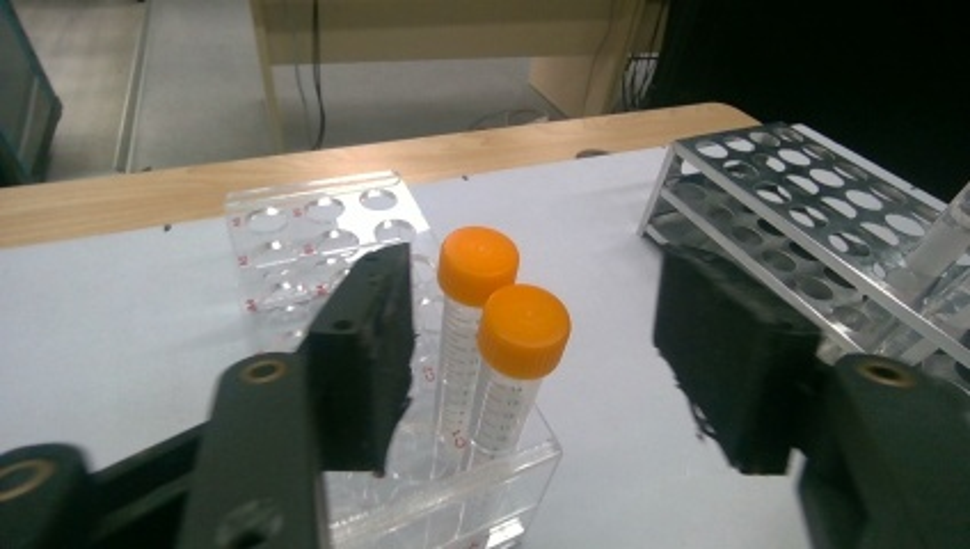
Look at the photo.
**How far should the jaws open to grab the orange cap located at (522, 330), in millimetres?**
19 mm

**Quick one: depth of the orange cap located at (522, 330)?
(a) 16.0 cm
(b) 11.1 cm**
b

